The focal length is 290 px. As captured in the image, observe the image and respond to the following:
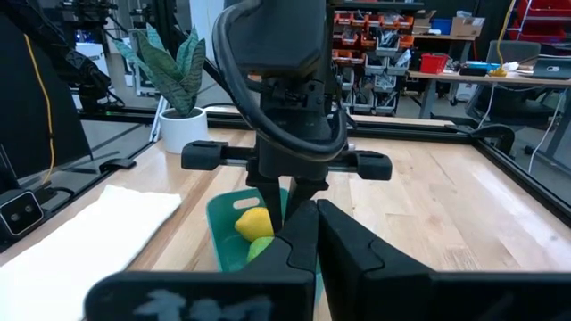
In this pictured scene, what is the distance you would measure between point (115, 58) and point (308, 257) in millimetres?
4506

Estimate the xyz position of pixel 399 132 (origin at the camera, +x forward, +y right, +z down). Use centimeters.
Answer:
(70.9, 27.5, -7.3)

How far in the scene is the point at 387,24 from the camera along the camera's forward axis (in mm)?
2078

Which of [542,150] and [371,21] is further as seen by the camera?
[542,150]

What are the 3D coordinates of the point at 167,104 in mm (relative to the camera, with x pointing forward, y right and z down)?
(634, -264, -127)

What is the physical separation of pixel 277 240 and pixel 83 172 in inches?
104.66

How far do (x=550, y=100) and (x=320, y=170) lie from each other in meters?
3.524

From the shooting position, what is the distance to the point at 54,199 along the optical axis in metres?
0.448

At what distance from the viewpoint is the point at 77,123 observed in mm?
2330

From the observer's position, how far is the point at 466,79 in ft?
7.002

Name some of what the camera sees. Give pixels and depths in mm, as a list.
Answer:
- yellow lemon (252, 222): 346 mm

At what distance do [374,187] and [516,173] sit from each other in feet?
0.907

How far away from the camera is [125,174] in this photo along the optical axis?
20.62 inches

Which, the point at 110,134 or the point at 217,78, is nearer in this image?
the point at 217,78

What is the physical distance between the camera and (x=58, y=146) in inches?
88.08

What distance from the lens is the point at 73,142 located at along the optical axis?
2.328 meters

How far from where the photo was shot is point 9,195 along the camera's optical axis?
360mm

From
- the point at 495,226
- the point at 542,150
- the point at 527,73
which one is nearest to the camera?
the point at 495,226
